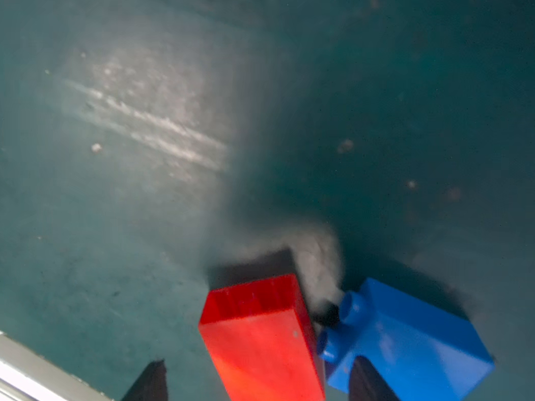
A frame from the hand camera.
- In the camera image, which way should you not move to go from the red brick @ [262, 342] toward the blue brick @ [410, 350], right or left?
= left
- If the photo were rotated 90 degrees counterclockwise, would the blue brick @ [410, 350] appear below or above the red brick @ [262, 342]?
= above
